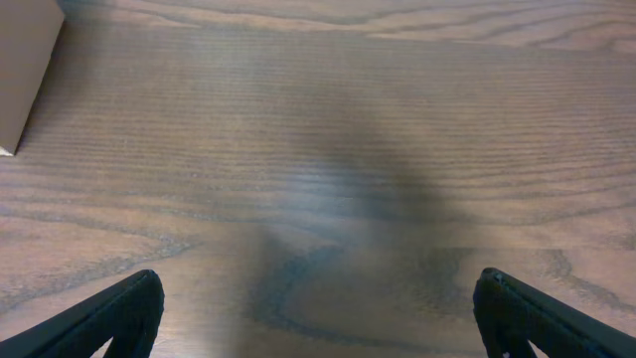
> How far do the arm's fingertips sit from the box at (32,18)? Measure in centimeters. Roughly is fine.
approximately 28 centimeters
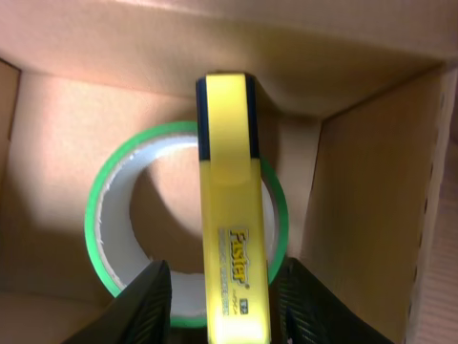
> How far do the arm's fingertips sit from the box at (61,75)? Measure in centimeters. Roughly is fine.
approximately 15 centimeters
